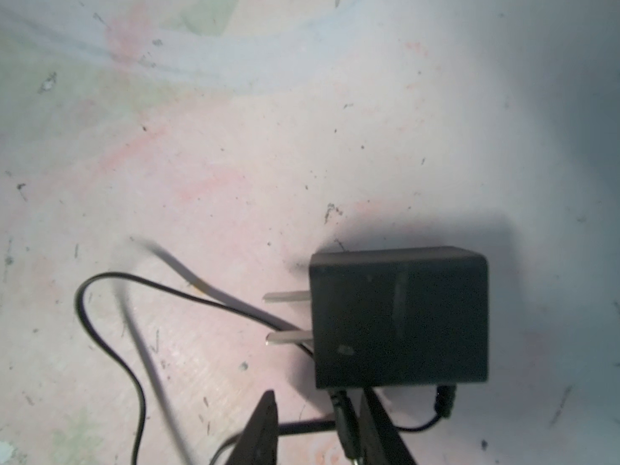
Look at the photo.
whats closer to the camera pixel (321,292) or pixel (173,17)
(1) pixel (173,17) (2) pixel (321,292)
2
Give the depth of pixel (288,8) relative to the camera.
(1) 0.098 m (2) 0.050 m
1
Guess how far pixel (11,66) is from the lens.
(1) 0.104 m (2) 0.151 m
1
At what distance from the camera does pixel (241,403) appear?
(1) 0.108 m (2) 0.076 m (3) 0.053 m (4) 0.154 m
1
Pixel (127,396) — depth?
(1) 0.110 m (2) 0.064 m (3) 0.037 m
1
Need depth of pixel (382,135) from the camera.
(1) 0.189 m (2) 0.100 m
2
